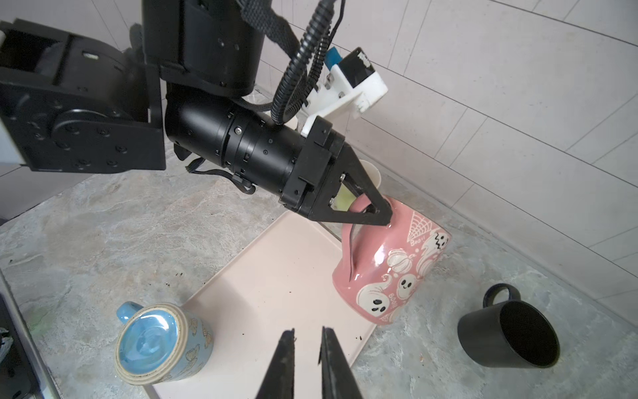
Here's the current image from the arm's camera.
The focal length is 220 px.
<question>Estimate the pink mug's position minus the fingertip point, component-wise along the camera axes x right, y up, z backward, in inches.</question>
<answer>3.3, -0.1, -5.0</answer>
